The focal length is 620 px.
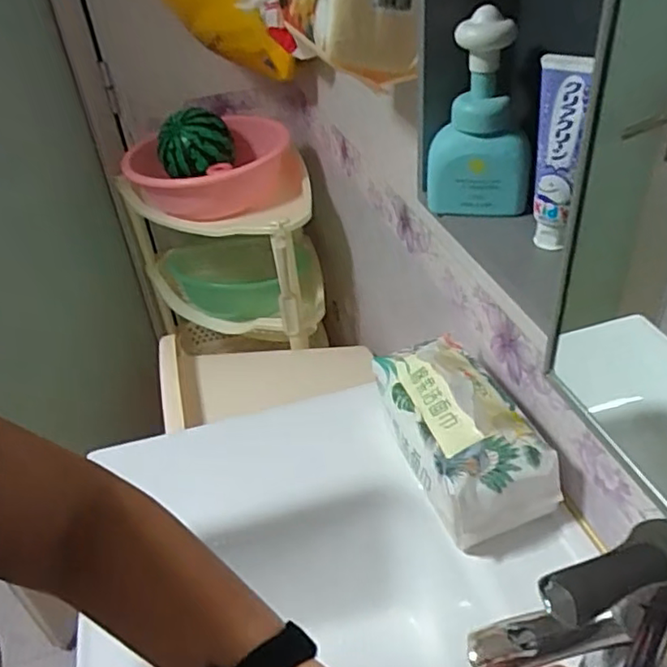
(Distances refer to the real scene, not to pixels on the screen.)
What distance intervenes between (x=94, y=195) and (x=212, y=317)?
49.1cm

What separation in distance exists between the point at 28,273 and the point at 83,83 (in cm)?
58.1

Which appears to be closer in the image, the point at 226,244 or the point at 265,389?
the point at 265,389

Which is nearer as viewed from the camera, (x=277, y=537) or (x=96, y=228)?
(x=277, y=537)

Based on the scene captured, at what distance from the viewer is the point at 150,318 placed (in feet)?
5.122

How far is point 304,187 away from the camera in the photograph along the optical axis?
1.177m

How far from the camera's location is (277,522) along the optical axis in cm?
66.6

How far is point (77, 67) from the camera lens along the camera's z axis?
4.346 feet

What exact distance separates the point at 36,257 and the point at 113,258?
262 millimetres

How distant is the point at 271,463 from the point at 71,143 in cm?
111.5

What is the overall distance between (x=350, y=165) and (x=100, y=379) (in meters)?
0.954

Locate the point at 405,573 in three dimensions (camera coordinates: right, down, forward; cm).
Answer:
(7.3, 24.4, 63.0)

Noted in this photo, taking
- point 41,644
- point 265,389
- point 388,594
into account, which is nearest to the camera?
point 388,594

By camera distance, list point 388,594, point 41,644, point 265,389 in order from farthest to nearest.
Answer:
point 41,644 > point 265,389 > point 388,594

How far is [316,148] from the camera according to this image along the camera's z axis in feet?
4.243

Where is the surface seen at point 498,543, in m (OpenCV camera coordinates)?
(0.156, 0.198, 0.584)

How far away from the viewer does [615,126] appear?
1.030m

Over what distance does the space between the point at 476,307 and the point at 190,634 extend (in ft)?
1.600

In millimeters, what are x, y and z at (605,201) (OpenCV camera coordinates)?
(514, -249, 1168)

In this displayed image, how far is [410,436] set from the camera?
622 millimetres

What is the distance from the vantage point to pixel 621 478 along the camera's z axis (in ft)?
1.695

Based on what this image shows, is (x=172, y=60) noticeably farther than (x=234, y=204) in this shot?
Yes

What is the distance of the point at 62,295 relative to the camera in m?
1.644
